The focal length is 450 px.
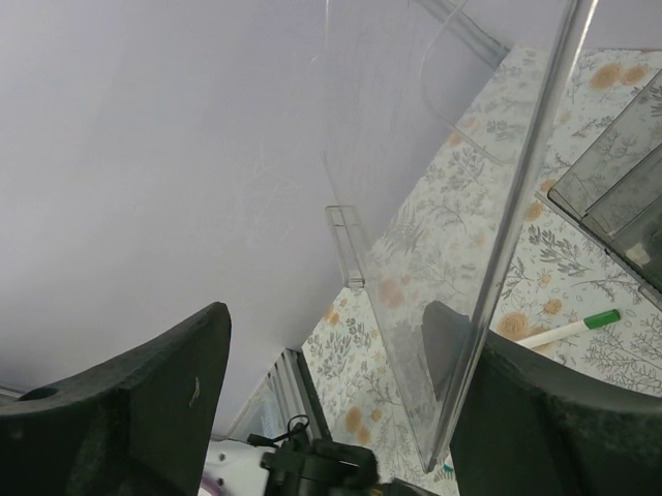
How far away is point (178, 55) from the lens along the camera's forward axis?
0.701m

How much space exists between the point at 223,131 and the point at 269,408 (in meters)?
0.568

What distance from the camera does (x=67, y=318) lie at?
0.829 meters

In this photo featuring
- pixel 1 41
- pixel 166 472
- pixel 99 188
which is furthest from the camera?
pixel 99 188

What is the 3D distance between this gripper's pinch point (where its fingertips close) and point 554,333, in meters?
0.419

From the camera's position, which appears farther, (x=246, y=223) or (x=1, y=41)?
(x=246, y=223)

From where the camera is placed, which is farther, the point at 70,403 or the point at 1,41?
the point at 1,41

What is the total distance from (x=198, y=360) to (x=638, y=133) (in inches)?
16.45

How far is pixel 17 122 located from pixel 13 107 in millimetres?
21

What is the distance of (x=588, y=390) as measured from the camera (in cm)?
7.2

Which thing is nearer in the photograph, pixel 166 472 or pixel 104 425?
pixel 104 425

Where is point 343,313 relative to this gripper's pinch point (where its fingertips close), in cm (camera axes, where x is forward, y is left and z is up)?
(71.2, -2.6, -10.6)

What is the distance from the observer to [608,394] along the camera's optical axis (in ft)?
0.227

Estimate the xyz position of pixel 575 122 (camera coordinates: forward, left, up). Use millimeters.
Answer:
(596, -327, 168)

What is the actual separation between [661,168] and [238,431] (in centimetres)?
93.7

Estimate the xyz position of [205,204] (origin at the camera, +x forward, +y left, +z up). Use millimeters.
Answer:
(812, 228, 80)

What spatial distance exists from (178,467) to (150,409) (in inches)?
0.89

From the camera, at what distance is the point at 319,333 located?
90.7 cm

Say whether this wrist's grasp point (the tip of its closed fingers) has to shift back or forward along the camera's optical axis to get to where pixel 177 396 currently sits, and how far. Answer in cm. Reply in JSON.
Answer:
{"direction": "back", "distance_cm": 5.3}

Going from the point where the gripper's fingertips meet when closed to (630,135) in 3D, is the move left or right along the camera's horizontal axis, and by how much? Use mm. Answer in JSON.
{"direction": "right", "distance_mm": 255}

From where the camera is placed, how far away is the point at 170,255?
83.4cm

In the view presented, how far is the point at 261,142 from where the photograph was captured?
2.602 feet

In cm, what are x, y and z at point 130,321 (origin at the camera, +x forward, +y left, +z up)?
(86.8, 39.0, -14.4)

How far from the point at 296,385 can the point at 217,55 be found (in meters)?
0.618

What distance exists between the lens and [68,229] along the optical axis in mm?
764

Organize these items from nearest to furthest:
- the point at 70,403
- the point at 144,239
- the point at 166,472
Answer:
the point at 70,403
the point at 166,472
the point at 144,239

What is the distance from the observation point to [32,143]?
69.5 cm
